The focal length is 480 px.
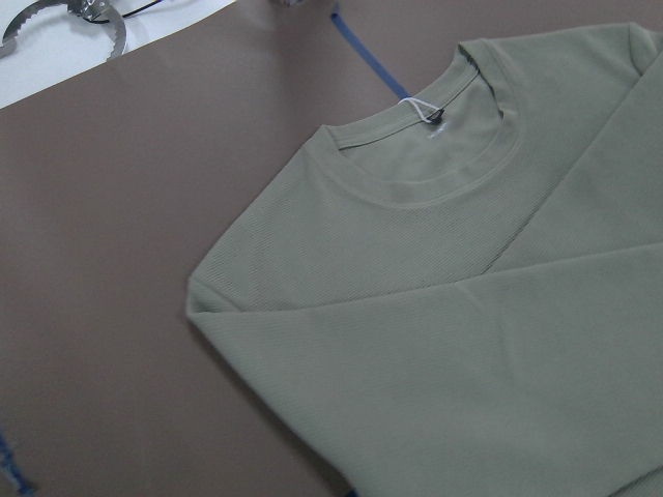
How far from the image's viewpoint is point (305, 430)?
0.312 metres

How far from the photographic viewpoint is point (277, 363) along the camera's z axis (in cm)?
32.7

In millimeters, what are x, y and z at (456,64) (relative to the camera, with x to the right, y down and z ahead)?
(115, -173, 445)

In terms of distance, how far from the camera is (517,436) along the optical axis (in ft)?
1.042

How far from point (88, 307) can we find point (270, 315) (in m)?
0.127

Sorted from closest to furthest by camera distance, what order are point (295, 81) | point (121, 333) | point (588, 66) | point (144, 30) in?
1. point (121, 333)
2. point (295, 81)
3. point (588, 66)
4. point (144, 30)

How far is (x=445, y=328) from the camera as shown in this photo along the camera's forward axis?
345 millimetres

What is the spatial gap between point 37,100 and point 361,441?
14.69 inches

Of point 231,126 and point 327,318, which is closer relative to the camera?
point 327,318

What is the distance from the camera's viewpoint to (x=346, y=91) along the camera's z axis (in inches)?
16.73

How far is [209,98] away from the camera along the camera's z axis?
412 mm

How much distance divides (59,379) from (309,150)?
24.5 cm

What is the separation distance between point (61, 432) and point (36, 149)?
22.0cm

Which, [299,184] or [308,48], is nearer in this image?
[299,184]

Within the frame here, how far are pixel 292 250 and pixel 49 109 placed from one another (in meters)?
0.238

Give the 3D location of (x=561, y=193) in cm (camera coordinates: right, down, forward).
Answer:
(18.8, -4.8, 39.5)

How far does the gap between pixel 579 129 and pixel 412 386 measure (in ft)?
0.902

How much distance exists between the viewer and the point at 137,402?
0.315m

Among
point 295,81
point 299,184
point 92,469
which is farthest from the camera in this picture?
point 295,81

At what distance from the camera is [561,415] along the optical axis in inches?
12.82

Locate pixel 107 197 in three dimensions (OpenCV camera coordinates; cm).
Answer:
(-17.3, -4.2, 37.0)

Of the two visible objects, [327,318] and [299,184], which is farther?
[299,184]

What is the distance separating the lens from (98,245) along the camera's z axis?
355mm
